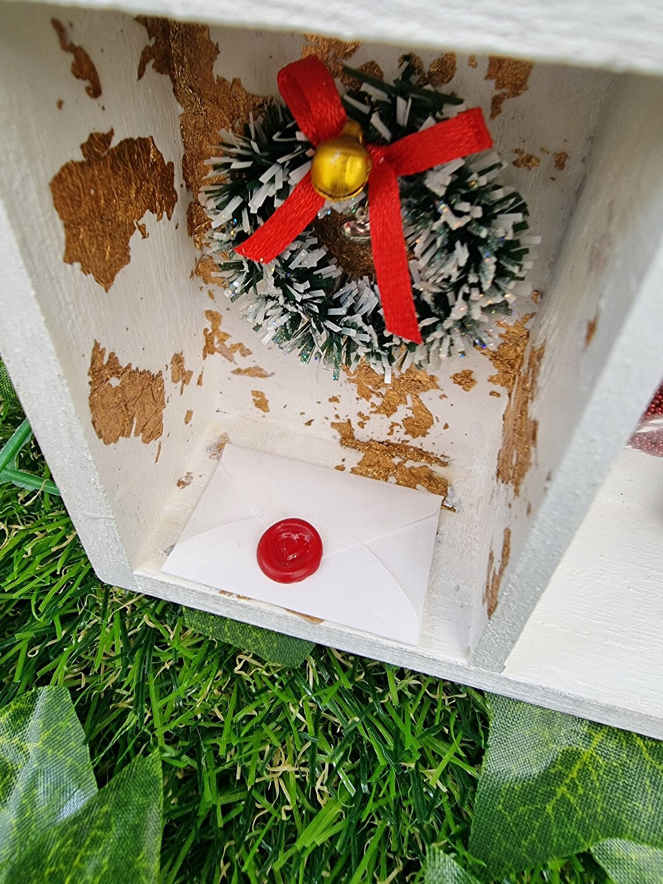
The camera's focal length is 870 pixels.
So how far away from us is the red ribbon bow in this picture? 11.8 centimeters.
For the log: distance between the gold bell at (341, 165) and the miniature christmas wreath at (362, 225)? 2.3 centimeters.
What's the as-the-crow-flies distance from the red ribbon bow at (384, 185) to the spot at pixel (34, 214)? 4.6 centimeters.
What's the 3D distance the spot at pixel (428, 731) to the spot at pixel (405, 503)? 4.3 centimeters.
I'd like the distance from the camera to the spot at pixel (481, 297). 12.6 centimeters.
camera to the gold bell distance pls 11.1 centimeters.
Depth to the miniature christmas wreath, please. 13.4 centimeters.
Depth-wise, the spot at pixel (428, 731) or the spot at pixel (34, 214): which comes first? The spot at pixel (34, 214).
